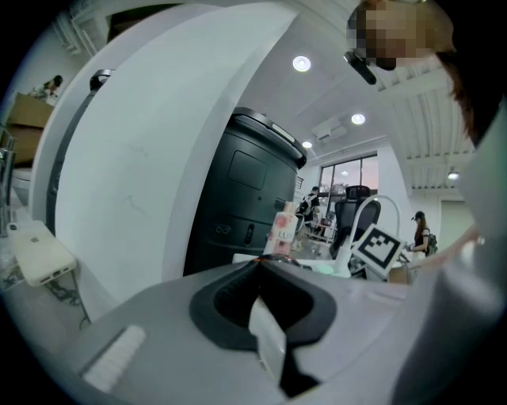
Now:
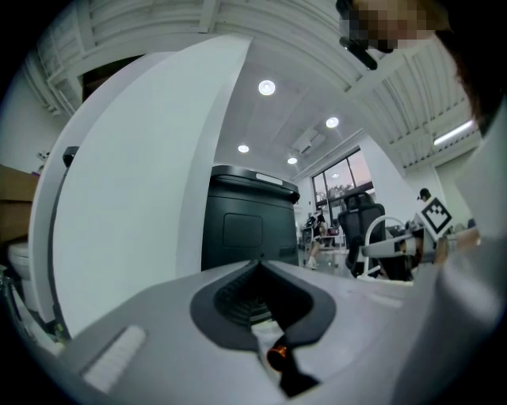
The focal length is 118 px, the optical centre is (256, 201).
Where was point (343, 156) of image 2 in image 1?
[358, 156]
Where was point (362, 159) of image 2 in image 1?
[375, 165]
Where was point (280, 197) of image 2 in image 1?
[288, 156]
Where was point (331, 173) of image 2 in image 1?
[341, 169]
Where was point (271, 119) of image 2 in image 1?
[297, 96]
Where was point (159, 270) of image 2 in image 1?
[190, 119]
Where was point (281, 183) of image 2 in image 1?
[293, 140]
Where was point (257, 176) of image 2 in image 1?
[274, 126]
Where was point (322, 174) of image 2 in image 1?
[332, 167]
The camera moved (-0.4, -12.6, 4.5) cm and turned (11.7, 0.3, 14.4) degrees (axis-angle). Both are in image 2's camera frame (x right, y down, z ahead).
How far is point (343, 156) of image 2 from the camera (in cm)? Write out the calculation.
Same point in image 1: (358, 156)
Lens distortion: too large to triangulate
Estimated depth ≈ 485.2 cm
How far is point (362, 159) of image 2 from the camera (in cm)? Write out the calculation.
Same point in image 1: (375, 165)
Lens distortion: too large to triangulate
Estimated depth ≈ 412.2 cm
